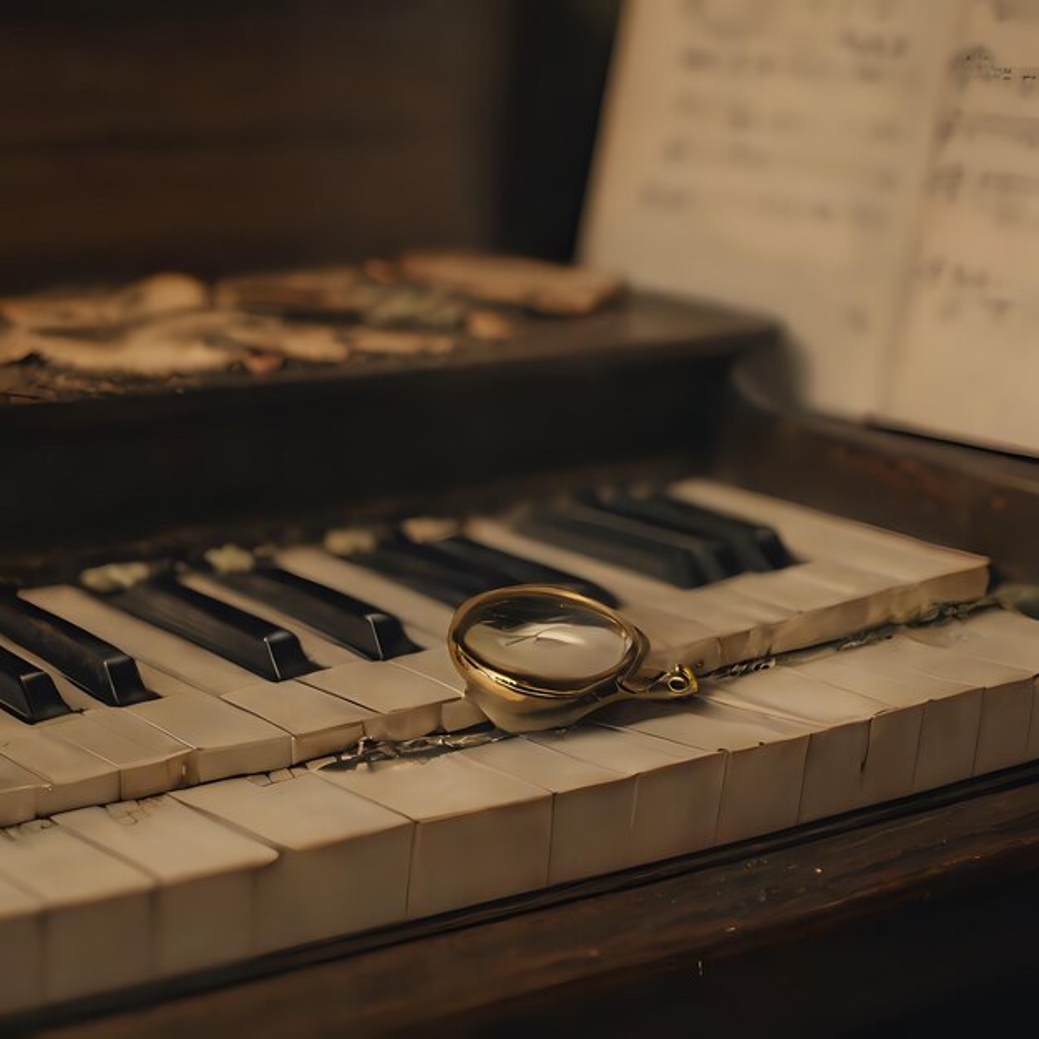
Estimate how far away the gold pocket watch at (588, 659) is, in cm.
63.0
